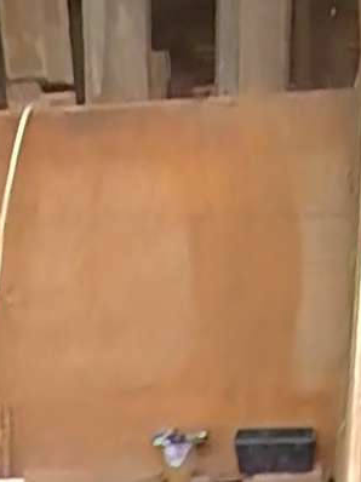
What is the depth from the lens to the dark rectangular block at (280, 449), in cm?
150.3
